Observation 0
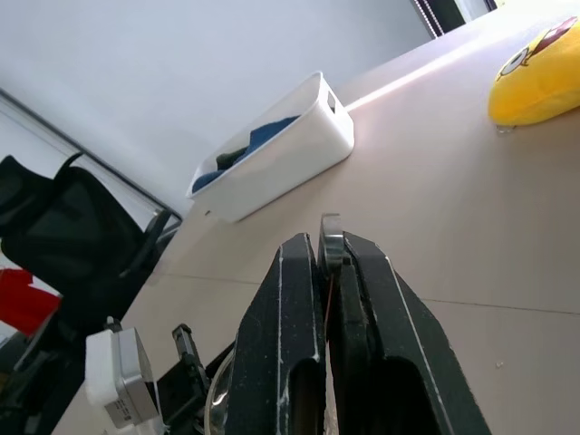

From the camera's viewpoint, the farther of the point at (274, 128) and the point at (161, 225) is the point at (161, 225).
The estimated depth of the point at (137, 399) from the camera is 18.4cm.
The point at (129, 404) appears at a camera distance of 18.1cm.
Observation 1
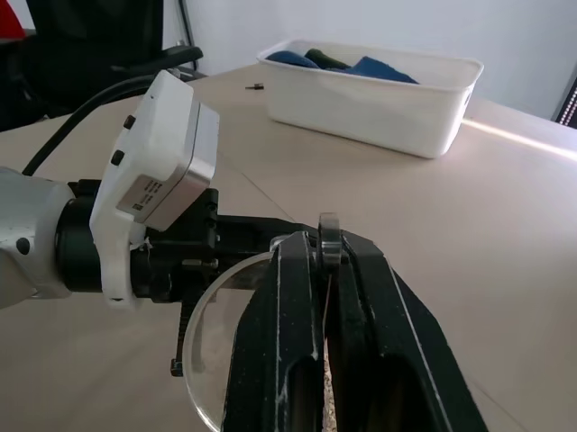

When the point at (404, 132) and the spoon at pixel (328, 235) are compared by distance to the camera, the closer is the spoon at pixel (328, 235).
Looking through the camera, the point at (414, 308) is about 6.4cm away.
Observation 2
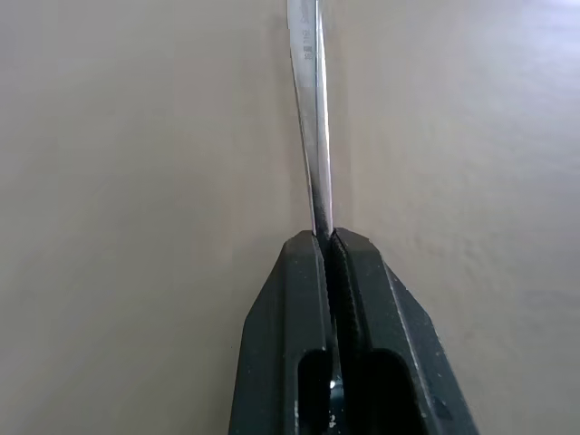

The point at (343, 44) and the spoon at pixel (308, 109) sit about 3.0cm from each other.
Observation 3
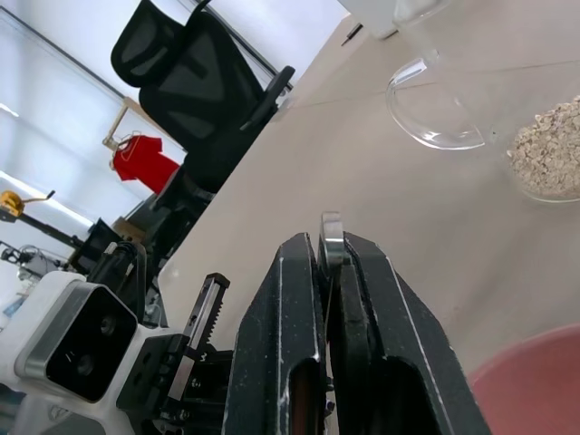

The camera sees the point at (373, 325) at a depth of 6.2cm.
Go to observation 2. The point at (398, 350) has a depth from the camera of 5.9cm.
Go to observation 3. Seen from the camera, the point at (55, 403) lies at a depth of 15.5cm.
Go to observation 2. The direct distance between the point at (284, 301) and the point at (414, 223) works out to 5.4cm.
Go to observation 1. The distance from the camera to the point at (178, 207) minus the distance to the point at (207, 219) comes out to -3.3cm.
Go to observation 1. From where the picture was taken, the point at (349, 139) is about 46.8cm away.
